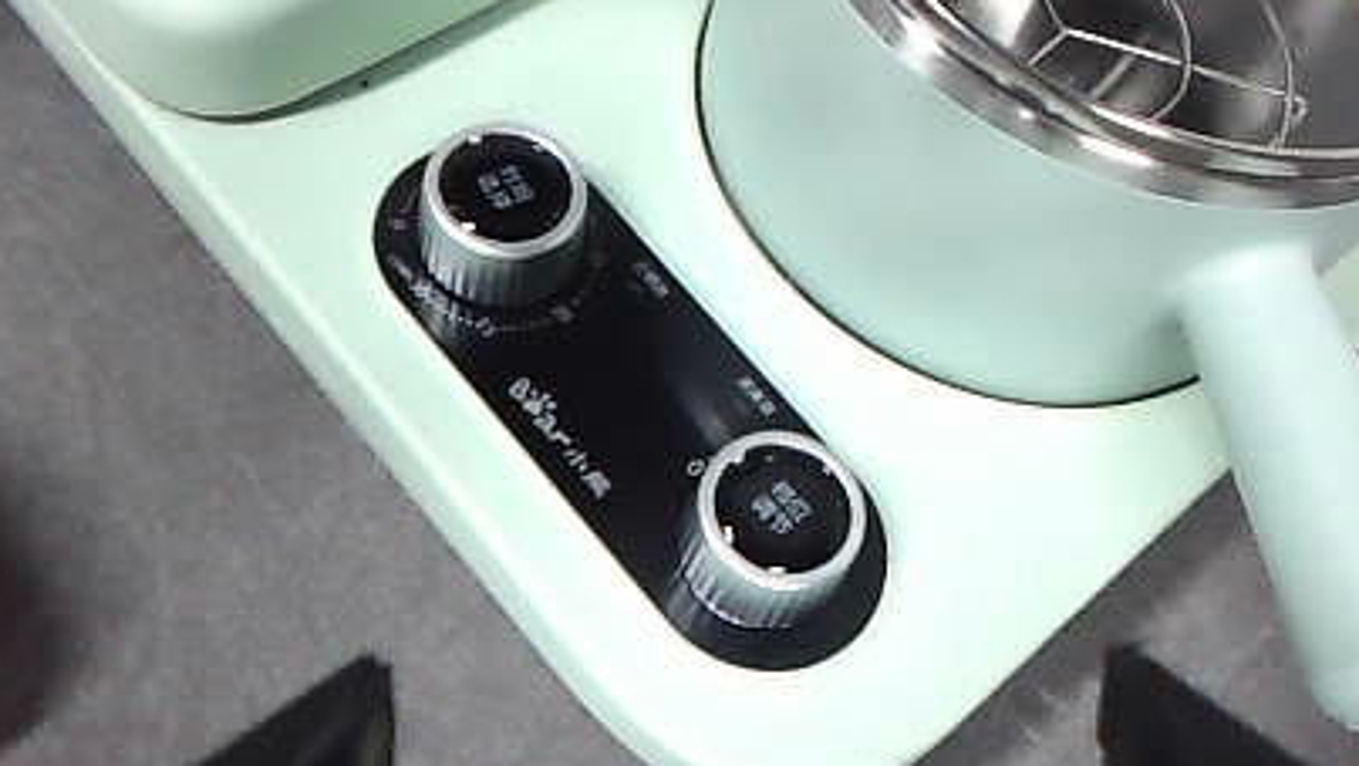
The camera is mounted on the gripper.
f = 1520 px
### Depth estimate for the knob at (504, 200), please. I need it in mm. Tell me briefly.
304 mm or so.

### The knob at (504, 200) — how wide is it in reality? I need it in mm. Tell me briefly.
33 mm or so.

